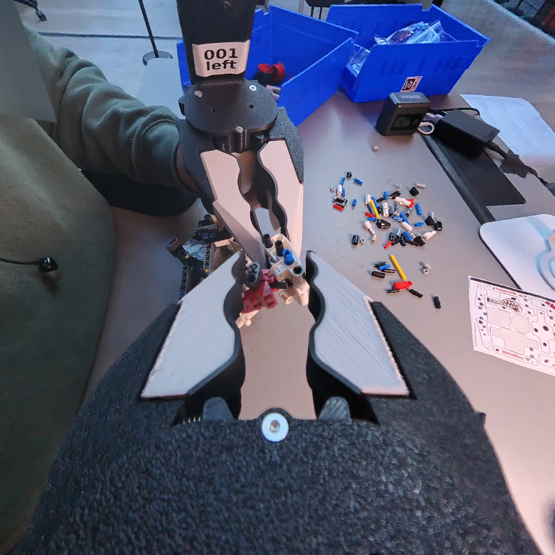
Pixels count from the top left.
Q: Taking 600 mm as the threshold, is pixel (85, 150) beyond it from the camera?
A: no
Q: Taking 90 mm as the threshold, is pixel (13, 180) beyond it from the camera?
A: yes
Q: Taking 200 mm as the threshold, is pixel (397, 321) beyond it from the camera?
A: no
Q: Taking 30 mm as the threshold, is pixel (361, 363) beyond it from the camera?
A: yes
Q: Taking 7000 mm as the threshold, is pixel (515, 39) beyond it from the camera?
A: no
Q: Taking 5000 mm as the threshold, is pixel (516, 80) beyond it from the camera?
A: no
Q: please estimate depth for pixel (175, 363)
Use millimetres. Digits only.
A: 70
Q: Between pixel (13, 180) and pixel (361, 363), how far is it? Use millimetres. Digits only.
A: 300
